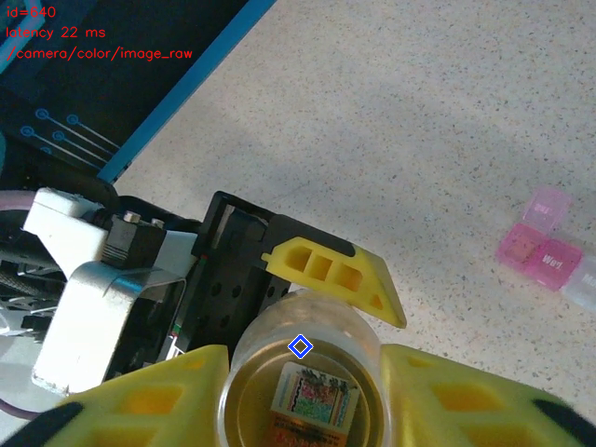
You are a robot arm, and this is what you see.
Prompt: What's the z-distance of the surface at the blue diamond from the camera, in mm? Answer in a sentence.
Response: The distance between the lens and the surface at the blue diamond is 84mm.

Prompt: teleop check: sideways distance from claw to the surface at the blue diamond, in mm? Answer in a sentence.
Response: The side-to-side move that centers the gripper on the surface at the blue diamond is 1mm to the left.

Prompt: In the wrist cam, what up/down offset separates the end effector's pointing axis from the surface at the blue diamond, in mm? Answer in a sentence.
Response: According to the wrist camera, the surface at the blue diamond sits relative to the claw's center line at 10mm up.

